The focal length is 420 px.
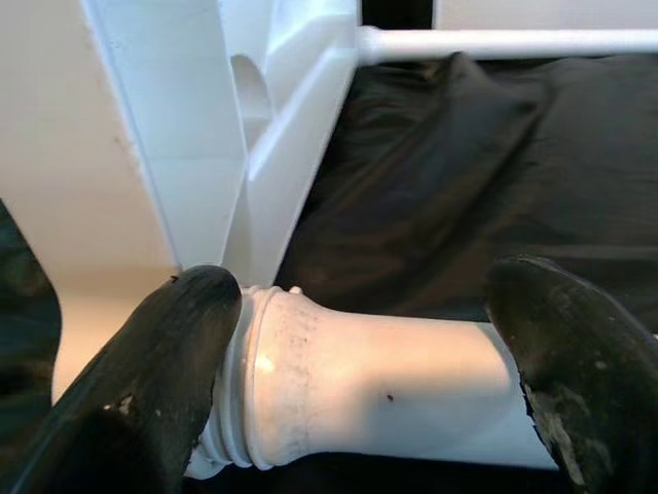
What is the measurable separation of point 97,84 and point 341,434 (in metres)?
0.09

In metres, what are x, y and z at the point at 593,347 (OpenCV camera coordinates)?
(0.042, 0.017, 0.065)

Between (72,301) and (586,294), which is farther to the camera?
(72,301)

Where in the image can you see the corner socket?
(258,94)

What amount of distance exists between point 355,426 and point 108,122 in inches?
3.35

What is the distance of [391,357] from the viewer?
0.333ft

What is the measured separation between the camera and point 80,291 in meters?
0.10

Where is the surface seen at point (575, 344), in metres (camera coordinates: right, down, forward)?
(0.041, 0.017, 0.068)

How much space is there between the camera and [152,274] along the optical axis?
98 mm

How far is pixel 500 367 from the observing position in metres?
0.10

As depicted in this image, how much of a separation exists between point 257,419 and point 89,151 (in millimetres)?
67

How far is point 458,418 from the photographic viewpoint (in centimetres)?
9.6

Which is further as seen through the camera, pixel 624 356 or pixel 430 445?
pixel 430 445

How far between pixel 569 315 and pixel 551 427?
0.02 meters

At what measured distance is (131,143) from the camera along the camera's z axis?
3.35 inches

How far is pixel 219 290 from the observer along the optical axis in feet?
0.28

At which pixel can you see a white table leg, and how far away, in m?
[390,395], 0.098 m

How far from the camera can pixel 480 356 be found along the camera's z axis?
9.9 centimetres
